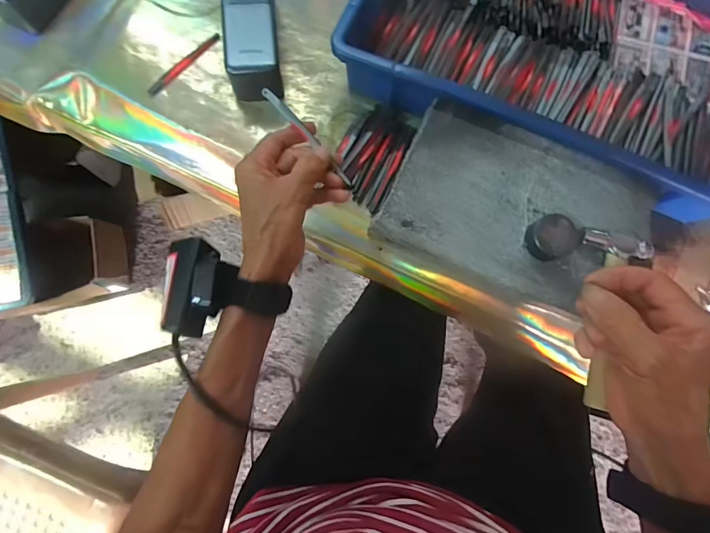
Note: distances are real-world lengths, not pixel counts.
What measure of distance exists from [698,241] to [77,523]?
2.533 ft

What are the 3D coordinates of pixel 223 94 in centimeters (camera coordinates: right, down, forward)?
(-14.2, -18.5, 42.1)

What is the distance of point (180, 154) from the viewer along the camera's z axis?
1.400 ft

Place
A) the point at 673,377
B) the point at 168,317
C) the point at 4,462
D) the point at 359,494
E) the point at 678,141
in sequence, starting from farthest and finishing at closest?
the point at 4,462
the point at 678,141
the point at 359,494
the point at 168,317
the point at 673,377

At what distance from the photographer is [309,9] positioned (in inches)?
17.77

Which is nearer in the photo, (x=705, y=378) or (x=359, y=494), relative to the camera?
(x=705, y=378)

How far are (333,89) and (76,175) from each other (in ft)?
2.308

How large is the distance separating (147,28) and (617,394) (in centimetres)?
55.2

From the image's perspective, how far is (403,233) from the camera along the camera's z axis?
0.351 metres

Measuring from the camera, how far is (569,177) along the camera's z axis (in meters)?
0.365

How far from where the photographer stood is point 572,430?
435 mm

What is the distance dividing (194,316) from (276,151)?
14.1 cm

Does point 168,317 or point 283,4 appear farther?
point 283,4

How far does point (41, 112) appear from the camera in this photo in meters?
0.441

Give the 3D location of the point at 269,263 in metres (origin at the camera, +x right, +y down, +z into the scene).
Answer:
(-0.060, -0.002, 0.274)

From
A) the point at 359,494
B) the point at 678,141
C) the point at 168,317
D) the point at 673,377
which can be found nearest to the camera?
the point at 673,377

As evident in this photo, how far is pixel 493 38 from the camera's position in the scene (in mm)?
415

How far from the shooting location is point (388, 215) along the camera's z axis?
0.354m

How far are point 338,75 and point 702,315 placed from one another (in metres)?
0.389

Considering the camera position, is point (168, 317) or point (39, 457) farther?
point (39, 457)

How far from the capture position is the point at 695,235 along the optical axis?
0.412 m

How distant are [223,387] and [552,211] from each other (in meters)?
0.316

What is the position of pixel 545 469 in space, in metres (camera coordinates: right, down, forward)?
(0.211, 0.225, 0.432)
